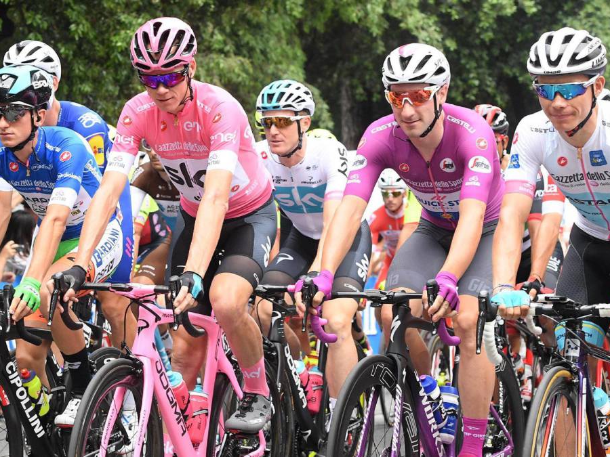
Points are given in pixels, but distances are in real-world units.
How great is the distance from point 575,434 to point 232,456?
7.13ft

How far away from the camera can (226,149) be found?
11053mm

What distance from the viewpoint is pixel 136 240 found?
17.8 metres

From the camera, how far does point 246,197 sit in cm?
1219

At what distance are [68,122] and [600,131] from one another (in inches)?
168

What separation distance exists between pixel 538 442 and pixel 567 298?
0.69 metres

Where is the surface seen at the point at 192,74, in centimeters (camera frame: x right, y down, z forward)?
(-59, -81, 1150)

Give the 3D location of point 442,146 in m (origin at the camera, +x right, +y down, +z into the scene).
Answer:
(0.74, -0.44, 11.81)

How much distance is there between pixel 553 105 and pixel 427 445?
190 cm

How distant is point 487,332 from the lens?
1039 cm

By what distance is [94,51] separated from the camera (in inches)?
1250

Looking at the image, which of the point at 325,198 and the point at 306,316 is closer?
the point at 306,316

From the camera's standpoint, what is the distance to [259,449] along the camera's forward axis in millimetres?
11882

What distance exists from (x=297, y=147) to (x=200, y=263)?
537 cm

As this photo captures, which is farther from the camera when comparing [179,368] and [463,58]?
[463,58]

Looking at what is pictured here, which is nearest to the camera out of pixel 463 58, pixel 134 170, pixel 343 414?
pixel 343 414

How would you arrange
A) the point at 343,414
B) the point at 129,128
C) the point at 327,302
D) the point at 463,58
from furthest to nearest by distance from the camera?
the point at 463,58 → the point at 327,302 → the point at 129,128 → the point at 343,414

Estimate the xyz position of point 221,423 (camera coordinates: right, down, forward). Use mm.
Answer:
(-451, 1052, 11819)

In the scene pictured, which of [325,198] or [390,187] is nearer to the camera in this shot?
[325,198]

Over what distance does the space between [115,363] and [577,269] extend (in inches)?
156

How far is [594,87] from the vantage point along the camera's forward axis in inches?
454

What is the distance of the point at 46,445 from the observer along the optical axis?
1139 centimetres

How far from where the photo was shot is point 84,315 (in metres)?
10.6
